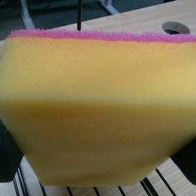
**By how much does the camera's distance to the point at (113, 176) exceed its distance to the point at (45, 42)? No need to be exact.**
0.05 m

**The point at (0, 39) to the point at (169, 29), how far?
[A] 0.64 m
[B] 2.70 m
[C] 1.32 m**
[C]

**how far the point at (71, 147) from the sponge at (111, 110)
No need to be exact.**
0.03 m

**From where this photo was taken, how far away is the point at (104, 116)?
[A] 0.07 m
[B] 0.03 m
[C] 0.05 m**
[C]

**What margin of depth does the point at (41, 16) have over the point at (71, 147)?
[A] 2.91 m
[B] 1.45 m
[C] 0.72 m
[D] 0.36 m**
[B]

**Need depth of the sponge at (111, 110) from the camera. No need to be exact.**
0.05 m

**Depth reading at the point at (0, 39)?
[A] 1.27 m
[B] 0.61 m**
[A]

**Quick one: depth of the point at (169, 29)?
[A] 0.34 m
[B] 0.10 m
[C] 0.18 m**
[A]

